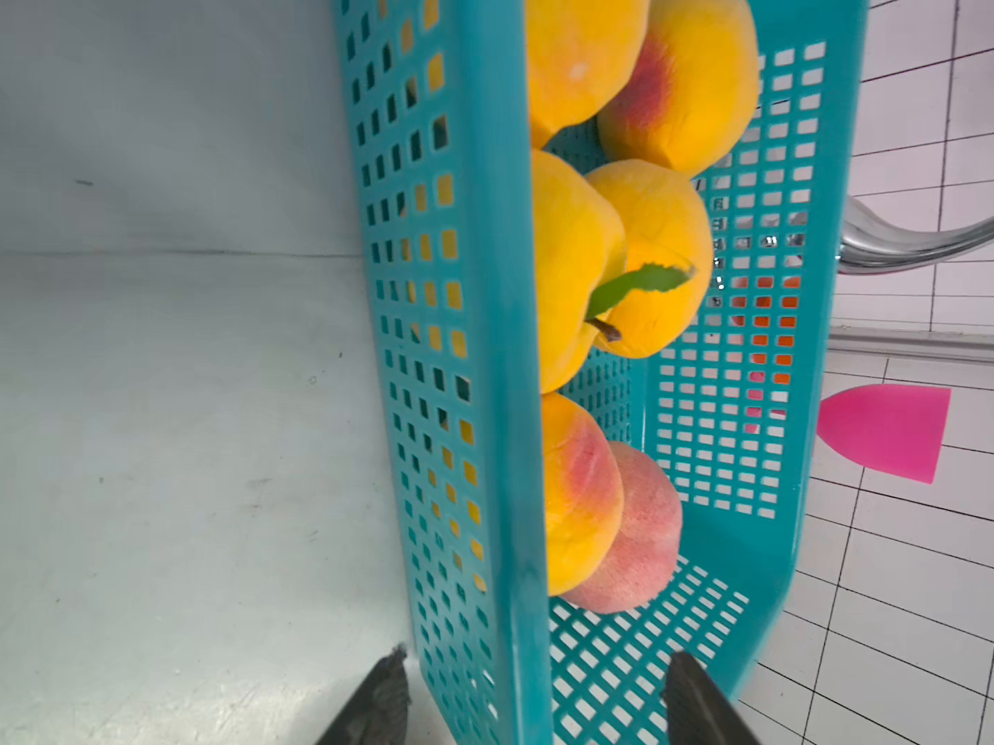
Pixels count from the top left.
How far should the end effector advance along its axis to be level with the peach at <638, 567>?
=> roughly 9.7 cm
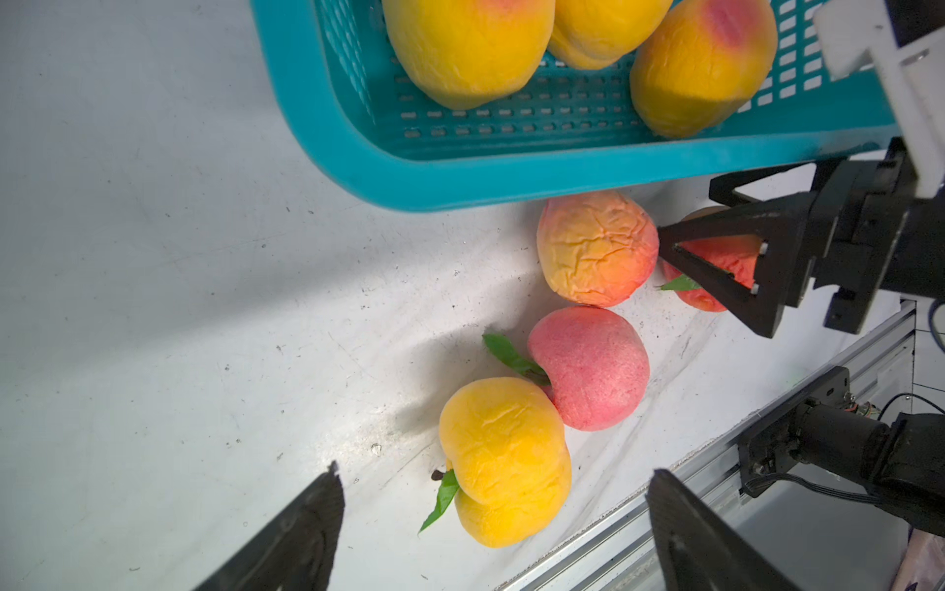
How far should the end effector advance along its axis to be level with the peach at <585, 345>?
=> roughly 8.6 cm
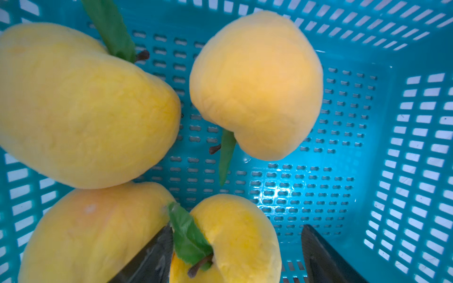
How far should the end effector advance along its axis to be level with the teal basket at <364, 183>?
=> roughly 6.6 cm
